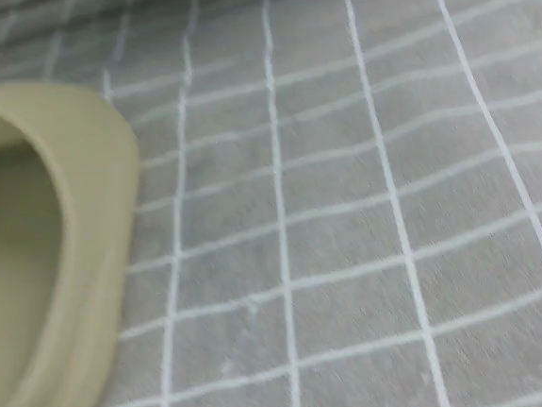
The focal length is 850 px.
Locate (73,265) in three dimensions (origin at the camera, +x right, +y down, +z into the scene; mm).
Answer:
(-78, 25, 341)

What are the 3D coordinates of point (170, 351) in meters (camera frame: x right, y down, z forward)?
(-0.040, 0.059, 0.341)

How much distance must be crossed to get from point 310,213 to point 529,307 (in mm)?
114

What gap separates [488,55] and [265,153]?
11.9cm

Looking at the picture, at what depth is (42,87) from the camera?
0.420 m

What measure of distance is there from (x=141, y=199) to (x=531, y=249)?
19.8 centimetres

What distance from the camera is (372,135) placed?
0.402 meters

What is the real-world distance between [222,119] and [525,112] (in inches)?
6.35

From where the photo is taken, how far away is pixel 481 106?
390mm

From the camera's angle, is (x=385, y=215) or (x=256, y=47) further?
(x=256, y=47)

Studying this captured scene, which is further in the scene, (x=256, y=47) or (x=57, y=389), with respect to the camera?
(x=256, y=47)

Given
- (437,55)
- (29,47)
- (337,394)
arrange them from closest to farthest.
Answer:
1. (337,394)
2. (437,55)
3. (29,47)

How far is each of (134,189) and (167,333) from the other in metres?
0.094

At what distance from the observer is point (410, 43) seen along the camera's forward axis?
45.1cm

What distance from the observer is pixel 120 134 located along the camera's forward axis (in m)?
0.439

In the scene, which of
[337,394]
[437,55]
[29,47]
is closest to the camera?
[337,394]

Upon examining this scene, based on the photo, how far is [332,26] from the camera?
19.45 inches

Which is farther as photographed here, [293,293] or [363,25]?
[363,25]

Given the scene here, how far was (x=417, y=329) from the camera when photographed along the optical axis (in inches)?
11.95

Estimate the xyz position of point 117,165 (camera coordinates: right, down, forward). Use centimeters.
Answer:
(-7.3, -1.8, 41.4)

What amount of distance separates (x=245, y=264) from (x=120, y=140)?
11.0 centimetres

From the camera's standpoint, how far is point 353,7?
50.3 centimetres

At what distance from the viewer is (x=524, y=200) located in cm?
33.3
